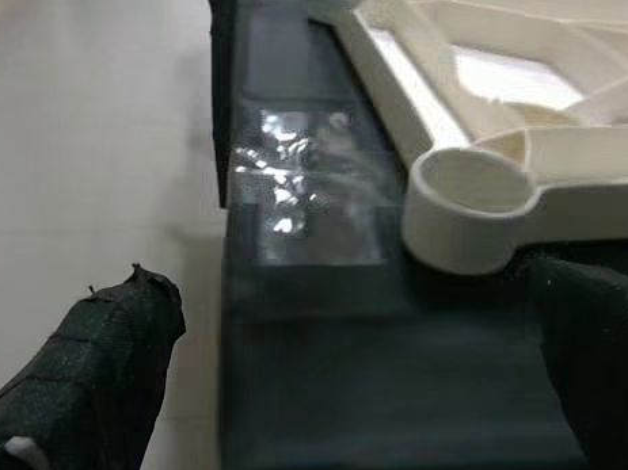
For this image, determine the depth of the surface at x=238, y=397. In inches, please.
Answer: Approximately 7.6 in.
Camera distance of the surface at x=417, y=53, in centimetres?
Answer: Approximately 39.1 cm.
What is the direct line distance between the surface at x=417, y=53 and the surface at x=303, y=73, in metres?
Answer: Approximately 0.083 m.
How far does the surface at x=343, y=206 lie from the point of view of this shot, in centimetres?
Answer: Approximately 27.7 cm.
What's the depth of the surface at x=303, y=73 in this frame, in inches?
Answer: Approximately 16.0 in.
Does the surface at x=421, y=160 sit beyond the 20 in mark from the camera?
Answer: No.
